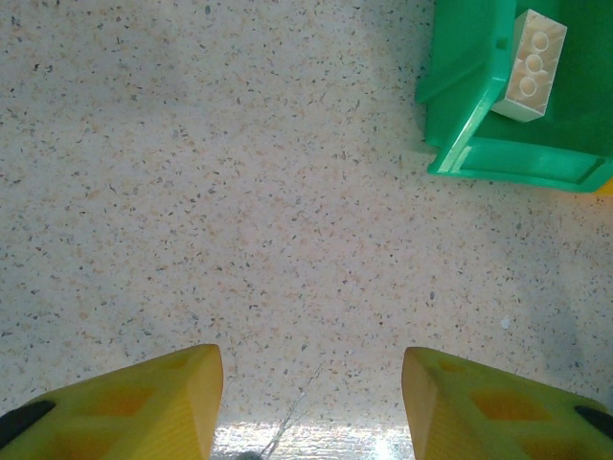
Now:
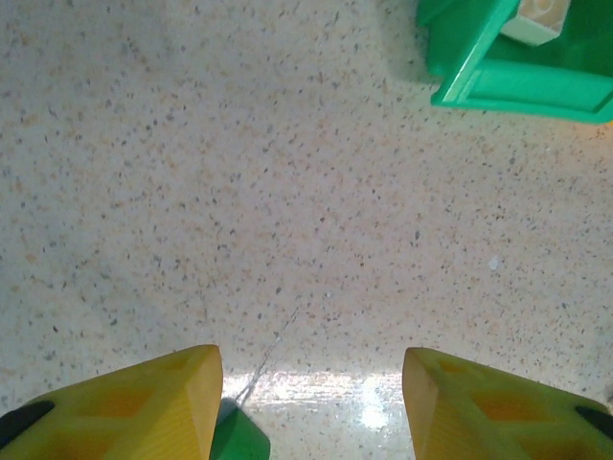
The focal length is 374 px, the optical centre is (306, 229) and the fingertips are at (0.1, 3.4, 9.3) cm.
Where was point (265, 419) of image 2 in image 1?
out of view
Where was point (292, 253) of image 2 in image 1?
[317, 312]
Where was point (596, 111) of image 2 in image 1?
[580, 182]
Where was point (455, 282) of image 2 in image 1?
[469, 340]
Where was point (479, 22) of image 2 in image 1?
[470, 101]
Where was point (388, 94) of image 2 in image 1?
[403, 168]
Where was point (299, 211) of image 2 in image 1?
[323, 273]
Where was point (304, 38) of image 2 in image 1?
[329, 122]
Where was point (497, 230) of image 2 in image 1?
[507, 291]
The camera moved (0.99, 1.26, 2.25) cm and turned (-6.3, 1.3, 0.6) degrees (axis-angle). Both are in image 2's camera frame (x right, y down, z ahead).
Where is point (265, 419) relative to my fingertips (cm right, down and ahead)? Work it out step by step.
Same point in image 1: out of view, so can't triangulate
Depth by eye ≈ 22.9 cm
Right of the camera = (x - centre x) · depth / focal length = (265 - 306) · 22.9 / 374 = -2.5 cm
Down from the camera = (y - centre y) · depth / focal length = (419 - 229) · 22.9 / 374 = 11.6 cm
Offset = (right, down, depth) - fingertips = (-2.5, 11.6, 22.9) - (0.1, 3.4, 9.3) = (-2.6, 8.2, 13.6) cm
Between the fingers? no
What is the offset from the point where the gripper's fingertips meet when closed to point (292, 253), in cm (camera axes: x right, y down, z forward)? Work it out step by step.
Same point in image 1: (317, 312)
Lens distortion: small
Without the rotation = (317, 312) rotated by (6.3, -1.3, -0.6) degrees = (309, 270)
Parallax in x = 309 - 292 = 17 px
Pixels from centre = 309 - 306 = 3 px
Depth = (focal length · move right - pixels from centre · move ahead) / parallax = (374 · 0.99 - 3 · 2.25) / 17 = (370.26 - 6.75) / 17 = 363.51 / 17 = 21.4 cm
Right of the camera = (x - centre x) · depth / focal length = (292 - 306) · 21.4 / 374 = -0.8 cm
Down from the camera = (y - centre y) · depth / focal length = (253 - 229) · 21.4 / 374 = 1.4 cm
Offset = (right, down, depth) - fingertips = (-0.8, 1.4, 21.4) - (0.1, 3.4, 9.3) = (-0.9, -2.0, 12.1) cm
Between the fingers? no
